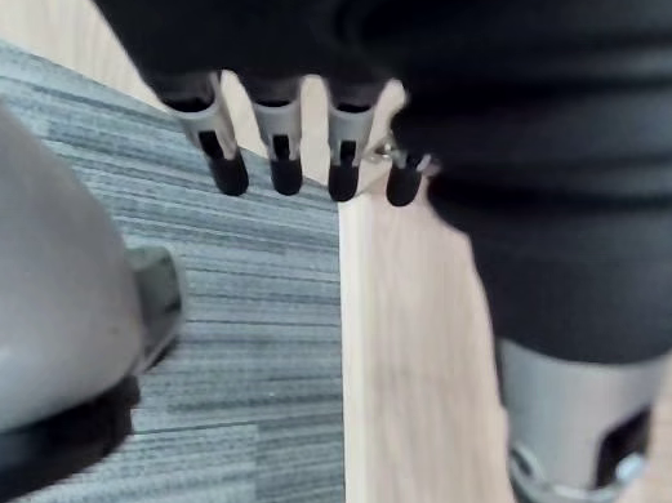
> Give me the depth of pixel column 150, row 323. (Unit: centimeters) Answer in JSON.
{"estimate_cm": 8.7}
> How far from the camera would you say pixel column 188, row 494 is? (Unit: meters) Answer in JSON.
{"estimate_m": 0.398}
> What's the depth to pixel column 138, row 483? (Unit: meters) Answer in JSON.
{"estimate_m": 0.380}
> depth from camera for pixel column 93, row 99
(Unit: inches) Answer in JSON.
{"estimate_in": 18.0}
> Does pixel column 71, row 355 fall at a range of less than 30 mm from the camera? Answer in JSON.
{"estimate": false}
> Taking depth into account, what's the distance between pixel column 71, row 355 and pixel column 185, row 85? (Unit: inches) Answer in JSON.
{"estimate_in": 2.4}
